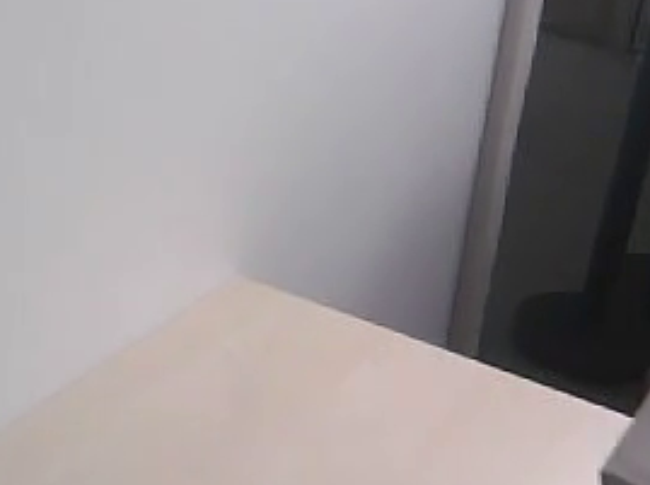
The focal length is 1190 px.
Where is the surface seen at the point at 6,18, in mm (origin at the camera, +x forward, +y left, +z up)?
(668, 174, 123)

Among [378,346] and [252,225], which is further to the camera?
[252,225]

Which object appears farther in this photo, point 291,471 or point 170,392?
point 170,392

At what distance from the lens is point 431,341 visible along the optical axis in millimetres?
1521

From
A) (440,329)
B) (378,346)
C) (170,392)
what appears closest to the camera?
(170,392)

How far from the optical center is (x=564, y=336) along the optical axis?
2421 mm

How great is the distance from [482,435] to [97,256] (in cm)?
29.0

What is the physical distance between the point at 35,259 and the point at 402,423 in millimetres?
270

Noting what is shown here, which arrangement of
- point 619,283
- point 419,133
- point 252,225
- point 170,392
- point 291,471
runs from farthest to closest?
point 619,283 > point 419,133 > point 252,225 > point 170,392 > point 291,471

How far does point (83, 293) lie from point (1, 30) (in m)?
0.21

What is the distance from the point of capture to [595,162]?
3.37m

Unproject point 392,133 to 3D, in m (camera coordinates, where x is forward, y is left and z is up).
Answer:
(1.197, -0.068, 0.109)

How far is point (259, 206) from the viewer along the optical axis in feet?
3.26

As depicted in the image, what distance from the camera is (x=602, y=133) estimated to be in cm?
360.2

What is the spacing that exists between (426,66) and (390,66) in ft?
0.29

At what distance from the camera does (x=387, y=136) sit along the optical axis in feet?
3.89

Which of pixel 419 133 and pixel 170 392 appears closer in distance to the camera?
pixel 170 392

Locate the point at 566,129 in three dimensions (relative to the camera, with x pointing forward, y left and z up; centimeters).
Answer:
(359.8, -73.7, 34.6)

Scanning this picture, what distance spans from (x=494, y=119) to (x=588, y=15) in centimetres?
248.5

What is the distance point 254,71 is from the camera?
0.92 m

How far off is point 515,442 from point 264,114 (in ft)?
1.09

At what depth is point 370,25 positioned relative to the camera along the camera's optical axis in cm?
107.7

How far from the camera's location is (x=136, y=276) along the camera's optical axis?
86.0 centimetres
